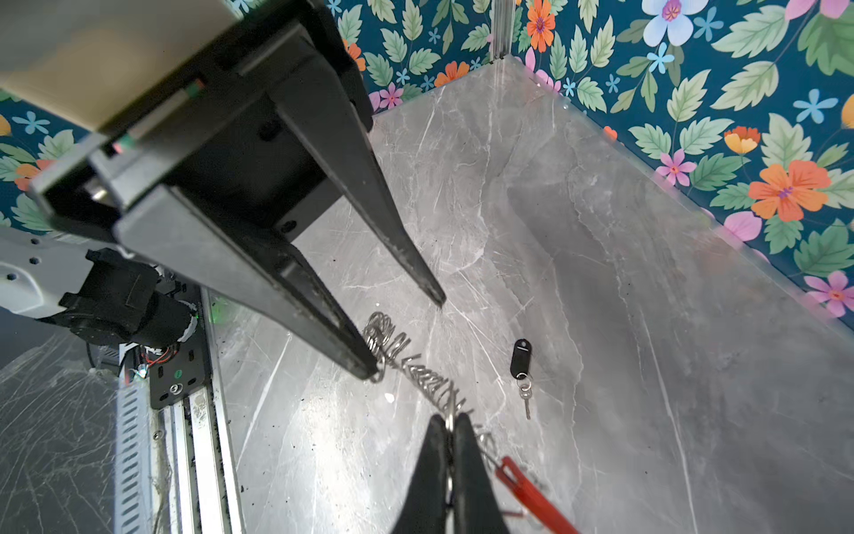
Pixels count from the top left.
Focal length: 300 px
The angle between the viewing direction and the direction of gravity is 29 degrees.
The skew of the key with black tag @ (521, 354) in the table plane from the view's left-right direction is 85 degrees.
